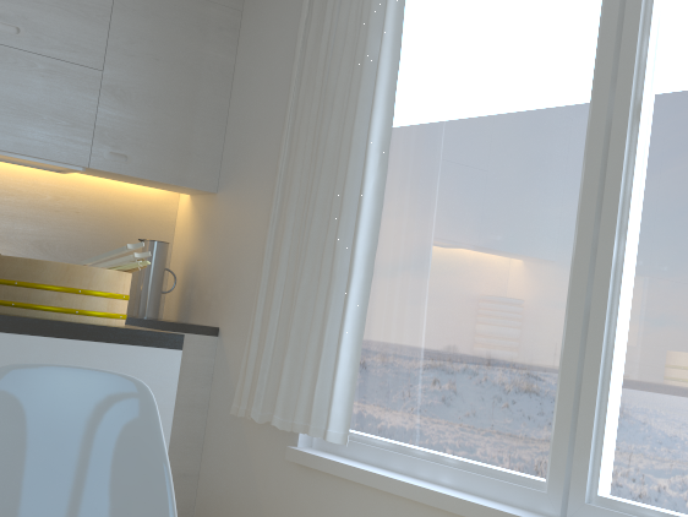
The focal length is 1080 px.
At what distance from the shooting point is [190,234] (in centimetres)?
519

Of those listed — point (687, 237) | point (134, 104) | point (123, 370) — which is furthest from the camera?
point (134, 104)

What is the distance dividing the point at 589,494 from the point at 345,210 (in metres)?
1.44

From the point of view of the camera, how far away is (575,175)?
326cm

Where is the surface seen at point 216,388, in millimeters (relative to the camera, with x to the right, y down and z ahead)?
(-548, 564, 4763)

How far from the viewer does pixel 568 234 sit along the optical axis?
10.7 ft

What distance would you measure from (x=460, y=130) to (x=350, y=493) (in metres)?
1.33

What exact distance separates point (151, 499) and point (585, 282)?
1.71 meters

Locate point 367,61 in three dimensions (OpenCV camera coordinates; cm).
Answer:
(9, -72, 400)

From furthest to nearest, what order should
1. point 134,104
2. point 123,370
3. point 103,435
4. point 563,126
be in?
point 134,104 > point 563,126 > point 123,370 > point 103,435

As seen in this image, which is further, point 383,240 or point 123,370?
point 383,240

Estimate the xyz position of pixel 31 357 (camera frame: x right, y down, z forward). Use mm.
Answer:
(-707, 225, 2550)

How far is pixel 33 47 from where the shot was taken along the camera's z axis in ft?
15.0

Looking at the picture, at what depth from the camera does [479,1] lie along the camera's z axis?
3.78 m

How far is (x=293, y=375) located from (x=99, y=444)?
7.35ft

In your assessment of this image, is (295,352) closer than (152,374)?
No

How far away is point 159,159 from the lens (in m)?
4.87

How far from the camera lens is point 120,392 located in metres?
1.82

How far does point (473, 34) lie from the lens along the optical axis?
149 inches

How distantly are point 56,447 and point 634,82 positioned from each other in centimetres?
201

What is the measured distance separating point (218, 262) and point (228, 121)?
65cm

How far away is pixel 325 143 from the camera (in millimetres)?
4141

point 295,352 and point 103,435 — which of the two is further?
point 295,352
